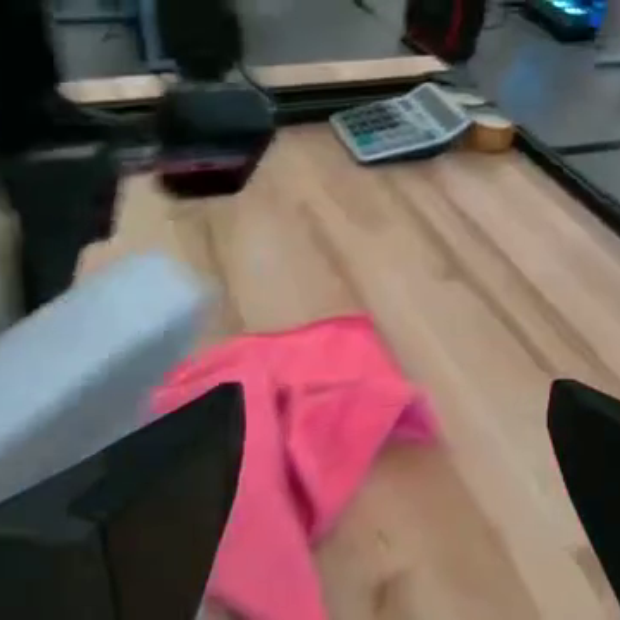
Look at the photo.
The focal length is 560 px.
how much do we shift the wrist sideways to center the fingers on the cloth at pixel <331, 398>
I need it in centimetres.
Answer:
2.9 centimetres to the left
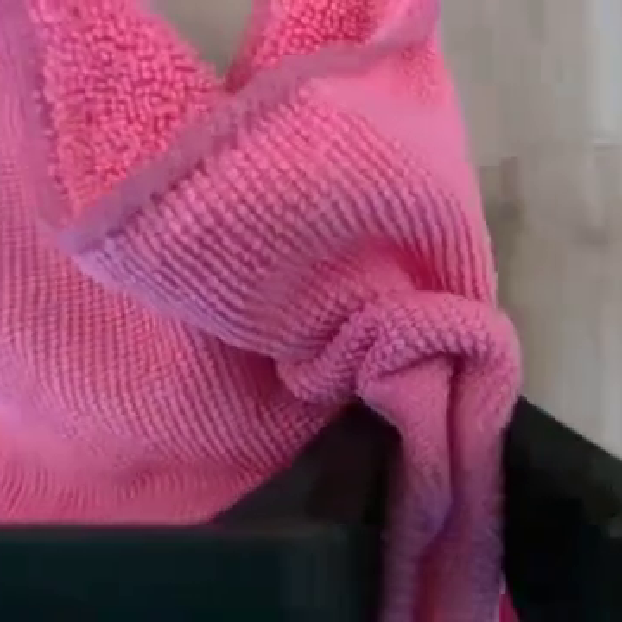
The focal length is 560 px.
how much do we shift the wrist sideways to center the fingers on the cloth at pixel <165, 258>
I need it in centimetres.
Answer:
4.8 centimetres to the left
